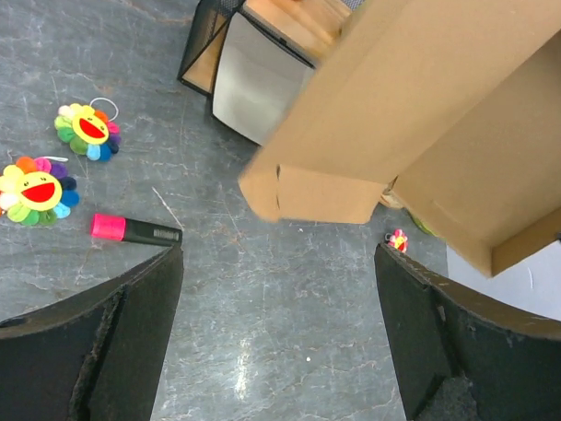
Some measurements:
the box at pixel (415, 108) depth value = 0.359 m
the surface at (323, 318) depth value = 0.594 m
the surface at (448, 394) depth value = 0.085 m
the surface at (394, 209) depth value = 0.806 m
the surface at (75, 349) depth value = 0.074 m
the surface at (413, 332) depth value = 0.107 m
